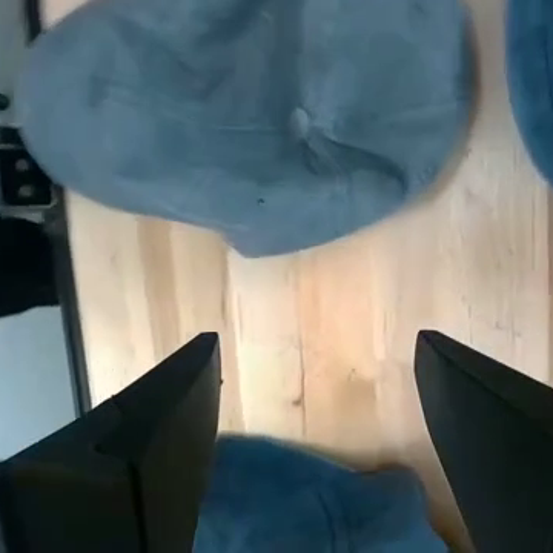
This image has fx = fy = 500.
Q: From the end effector's own viewpoint, up or down to point at the blue hat at (289, 504)?
A: down
Q: teleop check: sideways distance from claw to the blue hat at (289, 504)?
A: 0.6 cm to the left
